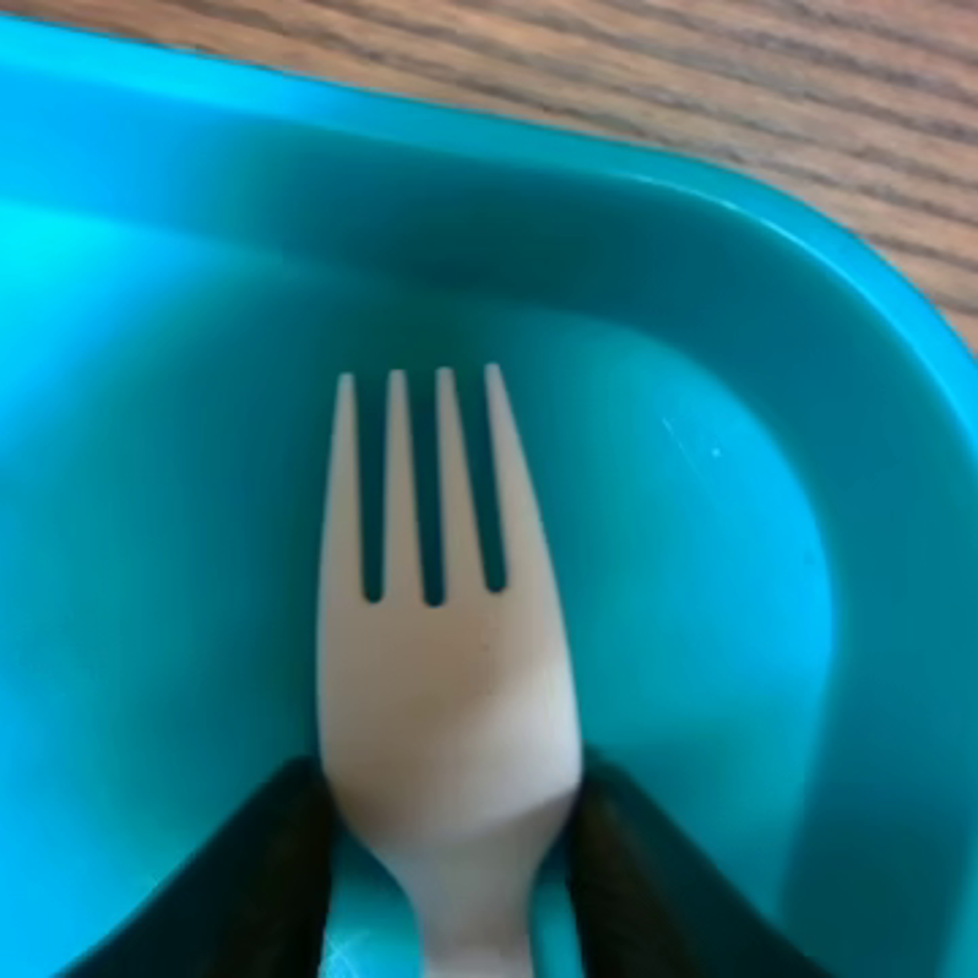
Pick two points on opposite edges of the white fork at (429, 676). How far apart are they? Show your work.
Real span ~ 2.4 cm
Opposite edges: (319, 683), (569, 668)
Span in pixels = sqrt((569 - 319)**2 + (683 - 668)**2) = 250 px
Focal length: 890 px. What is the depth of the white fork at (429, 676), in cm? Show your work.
Depth = focal length * real span / span in pixels = 890 * 2.4 / 250 = 8.5 cm
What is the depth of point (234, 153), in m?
0.086
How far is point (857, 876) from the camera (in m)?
0.091
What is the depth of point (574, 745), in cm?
8.6
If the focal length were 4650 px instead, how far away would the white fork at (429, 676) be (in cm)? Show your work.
Depth = focal length * real span / span in pixels = 4650 * 2.4 / 250 = 44.6 cm
